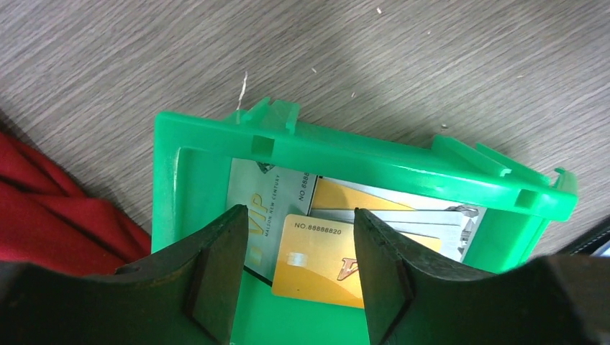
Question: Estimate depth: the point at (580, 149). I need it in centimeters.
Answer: It's about 17.4 centimeters away.

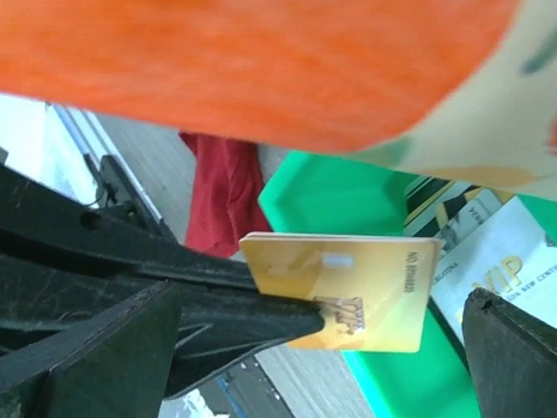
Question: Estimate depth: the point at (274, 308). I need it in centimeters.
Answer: It's about 16.9 centimeters away.

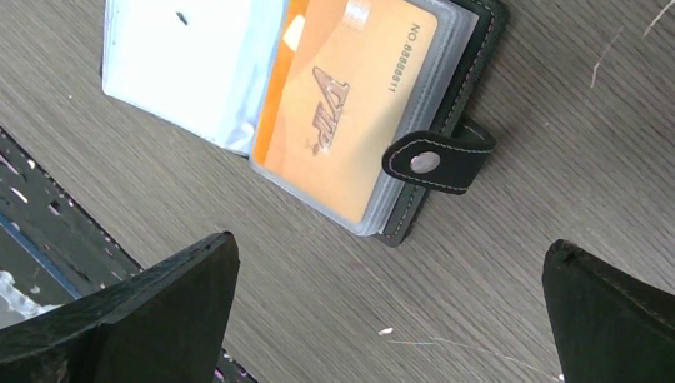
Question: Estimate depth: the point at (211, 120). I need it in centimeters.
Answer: It's about 23.1 centimeters away.

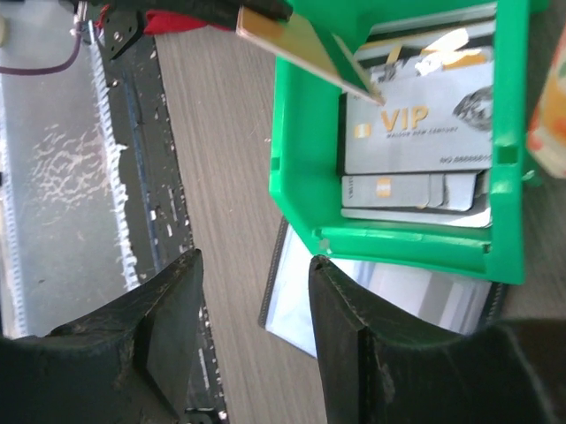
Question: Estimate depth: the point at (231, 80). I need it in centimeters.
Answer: It's about 34.7 centimeters away.

